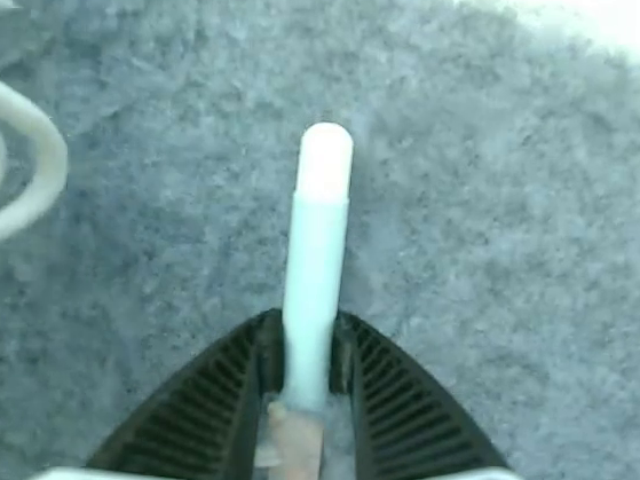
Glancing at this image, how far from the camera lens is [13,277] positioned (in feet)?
0.459

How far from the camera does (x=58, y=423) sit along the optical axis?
0.488 feet

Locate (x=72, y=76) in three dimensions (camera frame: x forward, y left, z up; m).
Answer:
(0.127, 0.060, 0.040)

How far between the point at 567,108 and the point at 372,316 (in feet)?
0.229

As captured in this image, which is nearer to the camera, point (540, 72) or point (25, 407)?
point (540, 72)

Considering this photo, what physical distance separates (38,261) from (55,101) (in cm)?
4.2

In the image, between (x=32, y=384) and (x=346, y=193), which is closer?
(x=346, y=193)

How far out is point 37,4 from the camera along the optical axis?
124 mm

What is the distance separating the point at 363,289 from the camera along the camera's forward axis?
0.134 metres

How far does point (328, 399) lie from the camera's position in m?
0.131

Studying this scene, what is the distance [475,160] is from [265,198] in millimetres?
53

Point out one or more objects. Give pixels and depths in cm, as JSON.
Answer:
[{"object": "white pen", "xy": [318, 240], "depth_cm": 11.4}]

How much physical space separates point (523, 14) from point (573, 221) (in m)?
0.051

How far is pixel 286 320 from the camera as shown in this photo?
12.2cm

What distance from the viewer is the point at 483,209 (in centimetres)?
12.7

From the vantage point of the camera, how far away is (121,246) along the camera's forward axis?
13.6 cm

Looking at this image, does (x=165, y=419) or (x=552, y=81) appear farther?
(x=552, y=81)

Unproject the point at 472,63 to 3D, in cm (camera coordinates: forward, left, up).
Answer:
(12.0, -3.6, 4.2)
